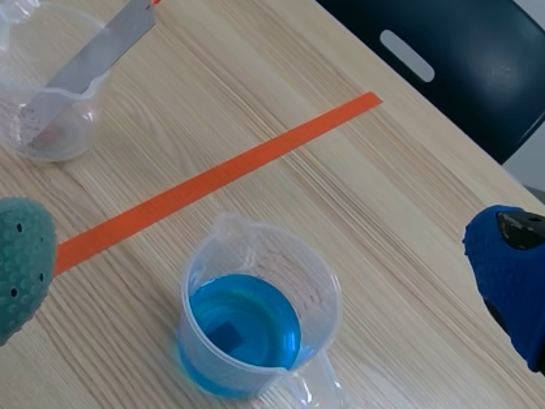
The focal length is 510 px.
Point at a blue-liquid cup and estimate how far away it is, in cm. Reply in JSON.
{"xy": [258, 263], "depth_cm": 33.4}
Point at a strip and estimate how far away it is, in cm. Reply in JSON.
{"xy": [76, 250], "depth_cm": 35.6}
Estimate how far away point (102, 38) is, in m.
0.357
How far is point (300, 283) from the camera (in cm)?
33.3
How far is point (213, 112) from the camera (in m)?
0.479
